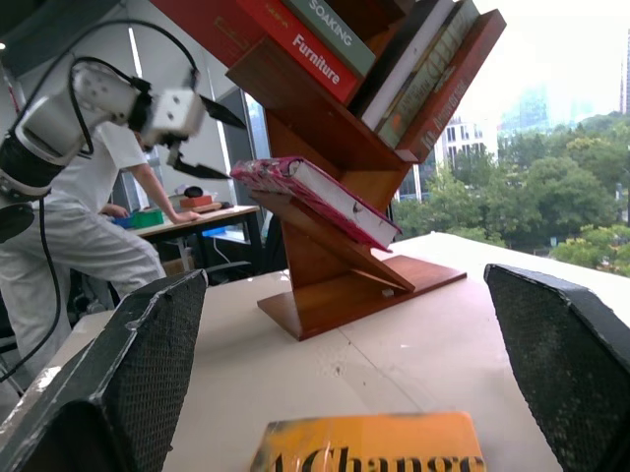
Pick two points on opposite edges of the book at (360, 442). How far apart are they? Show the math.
True span: about 13.8 cm
Endpoints: (261, 442), (477, 442)
Span in pixels = 477 - 261 = 216 px
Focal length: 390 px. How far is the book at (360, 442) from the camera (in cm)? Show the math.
Depth = focal length * true span / span in pixels = 390 * 13.8 / 216 = 24.9 cm
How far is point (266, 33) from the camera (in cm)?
38.9
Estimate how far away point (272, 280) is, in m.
0.714
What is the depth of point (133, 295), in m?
0.079
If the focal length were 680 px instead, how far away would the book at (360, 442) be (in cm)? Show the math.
Depth = focal length * true span / span in pixels = 680 * 13.8 / 216 = 43.4 cm
